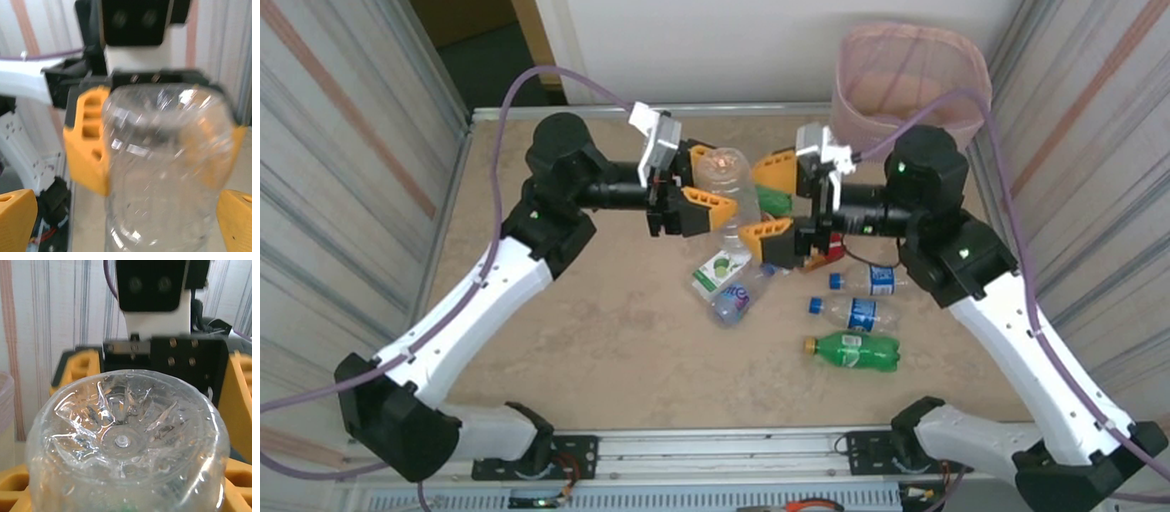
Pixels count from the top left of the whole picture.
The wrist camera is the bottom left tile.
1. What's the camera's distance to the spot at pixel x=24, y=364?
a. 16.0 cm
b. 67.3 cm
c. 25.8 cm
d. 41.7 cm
b
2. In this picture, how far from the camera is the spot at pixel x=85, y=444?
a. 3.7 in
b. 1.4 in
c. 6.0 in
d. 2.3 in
d
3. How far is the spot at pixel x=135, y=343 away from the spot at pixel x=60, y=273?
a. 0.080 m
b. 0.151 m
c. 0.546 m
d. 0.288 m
c
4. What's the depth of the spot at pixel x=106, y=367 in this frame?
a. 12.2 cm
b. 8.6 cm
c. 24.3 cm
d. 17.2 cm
d
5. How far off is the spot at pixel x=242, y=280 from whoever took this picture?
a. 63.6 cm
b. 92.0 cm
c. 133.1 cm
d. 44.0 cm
a
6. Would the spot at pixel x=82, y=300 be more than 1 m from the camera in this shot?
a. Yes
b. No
b
